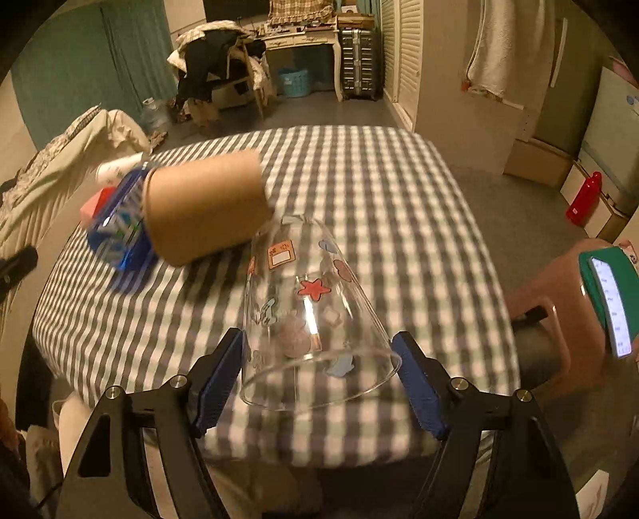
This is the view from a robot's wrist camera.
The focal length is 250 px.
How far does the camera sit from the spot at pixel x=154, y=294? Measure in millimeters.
175
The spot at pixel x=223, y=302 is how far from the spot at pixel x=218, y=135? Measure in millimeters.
1946
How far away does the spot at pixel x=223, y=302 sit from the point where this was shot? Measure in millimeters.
171
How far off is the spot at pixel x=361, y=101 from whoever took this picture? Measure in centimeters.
183.3
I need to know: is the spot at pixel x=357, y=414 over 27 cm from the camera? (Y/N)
N
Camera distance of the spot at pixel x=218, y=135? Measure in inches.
64.0
